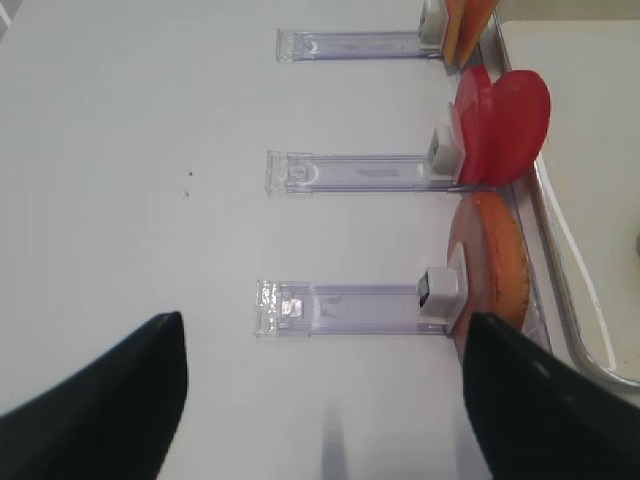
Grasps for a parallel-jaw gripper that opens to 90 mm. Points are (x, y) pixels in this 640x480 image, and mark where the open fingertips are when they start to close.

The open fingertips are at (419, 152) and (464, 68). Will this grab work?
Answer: No

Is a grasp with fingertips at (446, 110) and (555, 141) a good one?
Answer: Yes

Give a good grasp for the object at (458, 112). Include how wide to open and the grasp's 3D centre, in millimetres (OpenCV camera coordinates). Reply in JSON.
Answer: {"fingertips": [[441, 110], [559, 146]], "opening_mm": 80, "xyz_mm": [120, -61, 333]}

